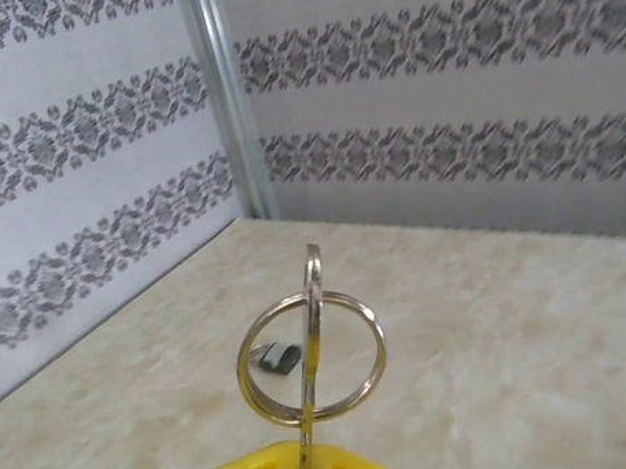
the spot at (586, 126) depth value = 23 in.
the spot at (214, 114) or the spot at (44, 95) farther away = The spot at (214, 114).
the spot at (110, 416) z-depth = 18 in.
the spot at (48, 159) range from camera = 22 in.
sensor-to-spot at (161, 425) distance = 17 in.
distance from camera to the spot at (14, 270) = 21 in.
